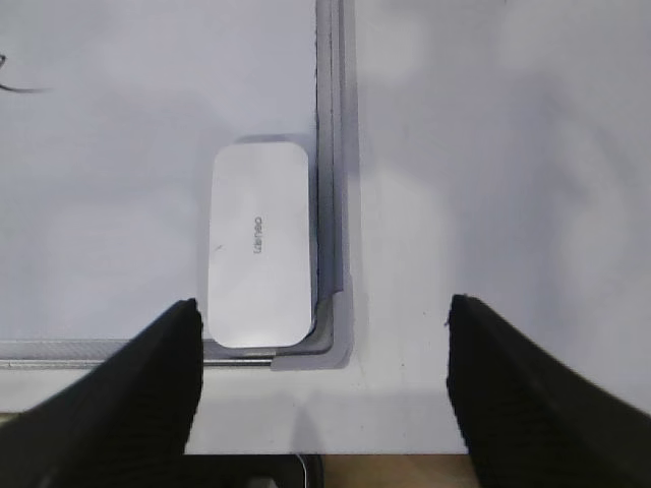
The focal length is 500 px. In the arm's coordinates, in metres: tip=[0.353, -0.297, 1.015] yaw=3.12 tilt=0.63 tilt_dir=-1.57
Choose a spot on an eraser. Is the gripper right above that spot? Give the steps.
Eraser: pixel (261, 241)
Going straight down, the gripper lands at: (323, 329)
Error right in the image ≈ -0.036 m
Error up in the image ≈ 0.052 m
Image right, in the arm's axes = (cos(yaw), sin(yaw)) = (cos(3.12), sin(3.12)) = (-1.000, 0.022)
Image up, in the arm's axes = (-sin(yaw), cos(yaw)) = (-0.022, -1.000)
Move = error right × image right + error up × image up = -0.036 × (-1.000, 0.022) + 0.052 × (-0.022, -1.000) = (0.035, -0.053) m
New position = tip + move = (0.353, -0.297) + (0.035, -0.053) = (0.388, -0.350) m
Length of the move = √(0.035² + (-0.053)²) = 0.064 m
Lined up (within 0.02 m)? 0.064 ≥ 0.02, so no
